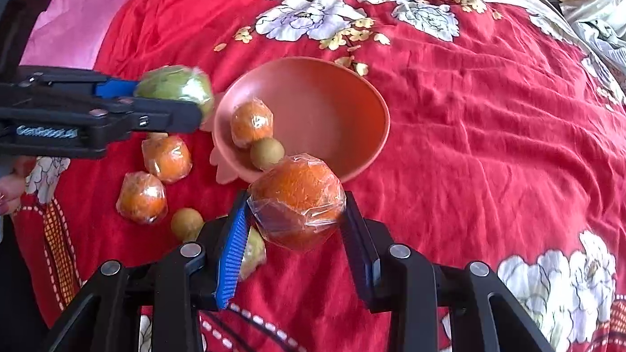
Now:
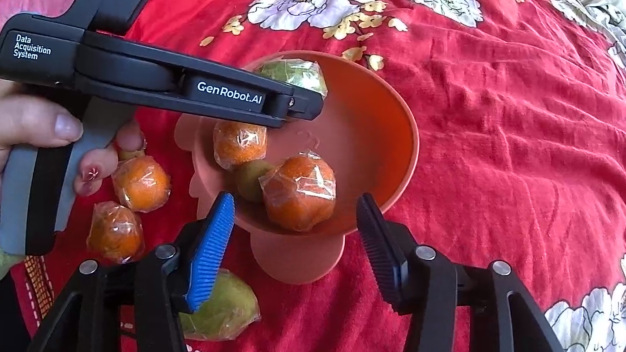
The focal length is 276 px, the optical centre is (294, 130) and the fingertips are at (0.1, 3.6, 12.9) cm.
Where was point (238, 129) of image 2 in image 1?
[252, 114]
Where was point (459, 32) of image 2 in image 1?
[434, 45]
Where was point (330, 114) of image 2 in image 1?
[322, 104]
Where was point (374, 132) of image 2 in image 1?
[357, 119]
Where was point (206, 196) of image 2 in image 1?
[224, 164]
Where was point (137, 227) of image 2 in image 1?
[163, 192]
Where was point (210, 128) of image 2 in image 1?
[227, 114]
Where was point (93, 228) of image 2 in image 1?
[125, 192]
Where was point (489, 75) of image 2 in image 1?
[456, 80]
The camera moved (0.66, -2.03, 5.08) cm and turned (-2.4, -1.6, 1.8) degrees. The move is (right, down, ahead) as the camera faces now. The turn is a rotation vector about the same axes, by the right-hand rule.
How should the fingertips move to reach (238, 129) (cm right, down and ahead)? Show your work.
Same point in image 1: (252, 114)
Lens distortion: small
Without the rotation = (252, 114) rotated by (2.4, 1.6, -1.8) degrees = (259, 104)
Disparity in y = 104 - 129 = -25 px
Pixels from centre = 104 - 130 = -26 px
Depth = (focal length * move down - pixels from centre * move ahead) / disparity = (276 * (-2.03) - (-26) * 5.08) / (-25) = (-560.28 - (-132.08)) / (-25) = -428.2 / (-25) = 17.1 cm
Right of the camera = (x - centre x) * depth / focal length = (238 - 294) * 17.1 / 276 = -3.5 cm
Down from the camera = (y - centre y) * depth / focal length = (129 - 130) * 17.1 / 276 = -0.1 cm
From the fingertips = (right, down, depth) - fingertips = (-3.5, -0.1, 17.1) - (0.1, 3.6, 12.9) = (-3.6, -3.7, 4.2) cm
Is that point where the fingertips would close? no
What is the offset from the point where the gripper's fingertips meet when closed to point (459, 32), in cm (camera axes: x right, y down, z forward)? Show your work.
Same point in image 1: (434, 45)
Lens distortion: too large to triangulate
Depth ≈ 21.9 cm
Right of the camera ≈ 16.0 cm
Down from the camera ≈ -9.5 cm
From the fingertips = (right, down, depth) - fingertips = (16.0, -9.5, 21.9) - (0.1, 3.6, 12.9) = (15.9, -13.1, 9.0) cm
Is that point where the fingertips would close? no
